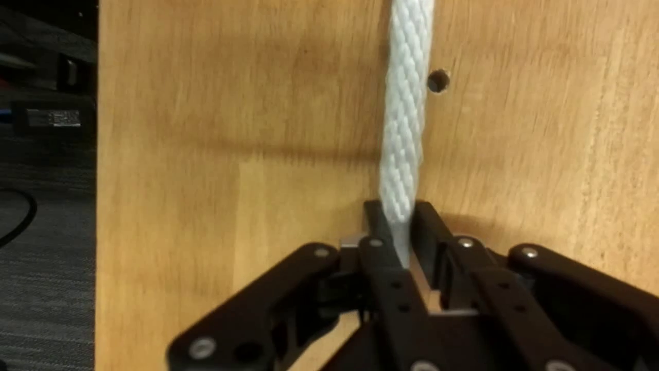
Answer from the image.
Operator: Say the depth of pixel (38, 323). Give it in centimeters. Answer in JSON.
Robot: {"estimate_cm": 104.8}
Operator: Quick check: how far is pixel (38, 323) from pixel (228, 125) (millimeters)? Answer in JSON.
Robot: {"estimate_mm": 1234}
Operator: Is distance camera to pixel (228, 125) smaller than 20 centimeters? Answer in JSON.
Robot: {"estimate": true}
